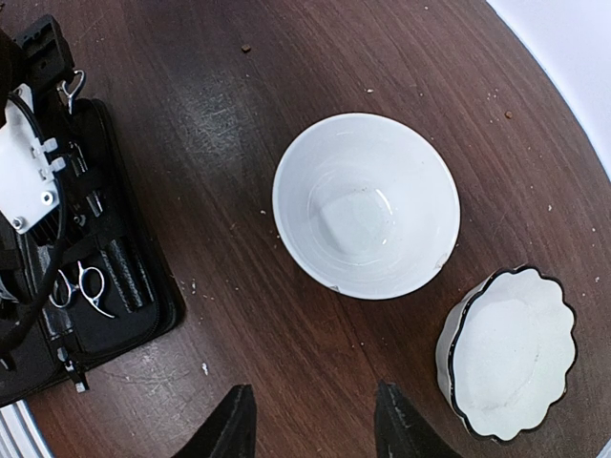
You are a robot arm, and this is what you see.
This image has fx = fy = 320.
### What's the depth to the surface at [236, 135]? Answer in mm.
254

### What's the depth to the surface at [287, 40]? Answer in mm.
284

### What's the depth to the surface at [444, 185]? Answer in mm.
197

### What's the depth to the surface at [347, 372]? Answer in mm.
222

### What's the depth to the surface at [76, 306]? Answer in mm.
199

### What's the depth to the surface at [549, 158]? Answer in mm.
294

